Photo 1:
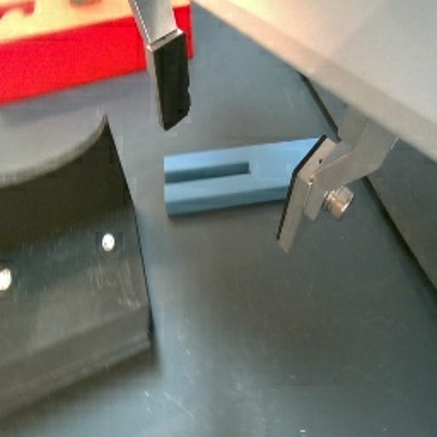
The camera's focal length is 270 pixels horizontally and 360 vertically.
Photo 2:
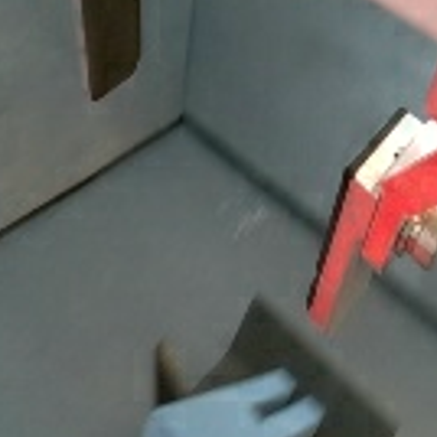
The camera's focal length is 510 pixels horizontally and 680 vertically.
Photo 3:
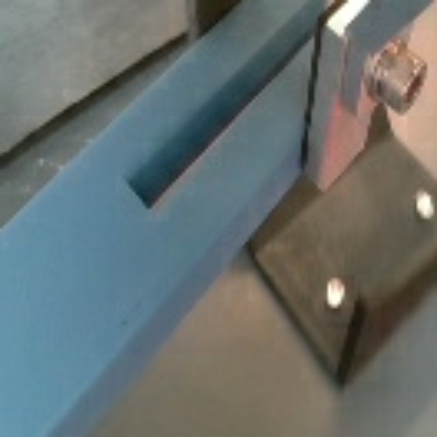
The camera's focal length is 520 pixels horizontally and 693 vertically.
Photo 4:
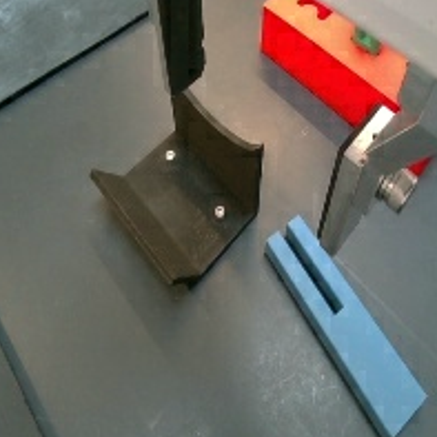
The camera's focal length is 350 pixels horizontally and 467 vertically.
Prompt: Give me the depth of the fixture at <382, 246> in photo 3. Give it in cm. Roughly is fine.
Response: ~31 centimeters

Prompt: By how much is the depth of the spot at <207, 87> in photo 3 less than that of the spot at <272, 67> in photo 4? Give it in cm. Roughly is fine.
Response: 30 centimeters

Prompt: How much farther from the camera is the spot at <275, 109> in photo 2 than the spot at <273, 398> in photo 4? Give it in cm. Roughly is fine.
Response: 26 centimeters

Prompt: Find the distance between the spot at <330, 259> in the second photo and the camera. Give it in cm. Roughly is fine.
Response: ~12 centimeters

